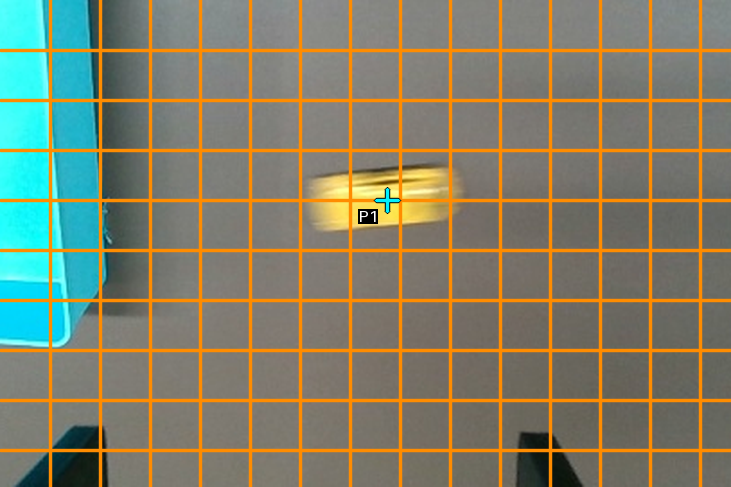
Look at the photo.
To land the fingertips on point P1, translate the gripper 3.5 centimeters right, 3.1 centimeters up and 44.2 centimeters forward.
